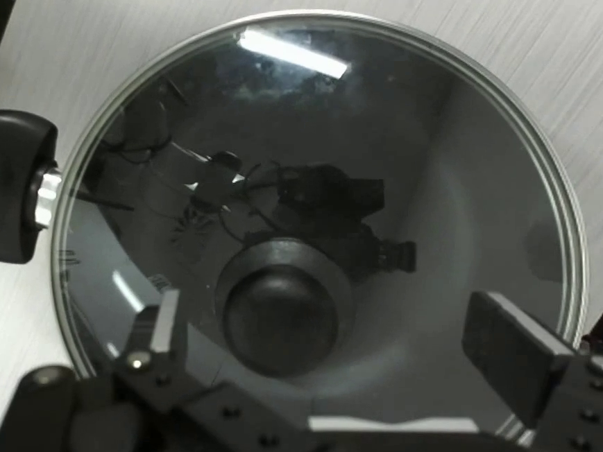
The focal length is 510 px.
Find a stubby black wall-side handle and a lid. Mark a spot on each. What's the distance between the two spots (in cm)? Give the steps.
Stubby black wall-side handle: pixel (19, 134), depth: about 25.7 cm
Lid: pixel (318, 168), depth: about 23.9 cm
Offset across the image: about 14.9 cm
Depth offset = 25.7 - 23.9 = 1.8 cm
Total distance = sqrt(offset across the image^2 + depth offset^2) = sqrt(14.9^2 + 1.8^2) = 15.0 cm
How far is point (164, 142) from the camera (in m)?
0.249
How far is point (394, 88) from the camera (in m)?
0.221
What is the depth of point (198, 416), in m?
0.090
